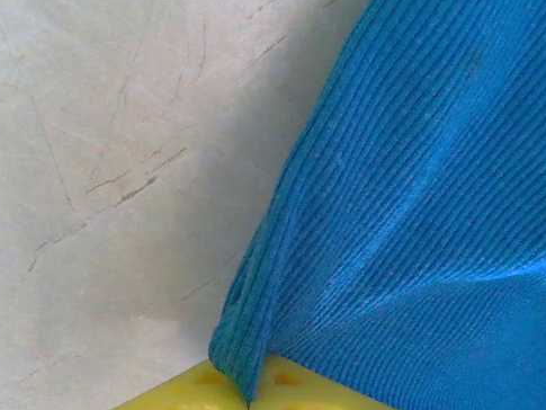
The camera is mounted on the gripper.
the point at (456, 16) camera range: 8 centimetres.
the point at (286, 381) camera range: 8 centimetres.
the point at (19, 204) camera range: 8 centimetres.
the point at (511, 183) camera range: 10 centimetres.
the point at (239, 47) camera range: 8 centimetres.
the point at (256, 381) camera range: 8 centimetres.
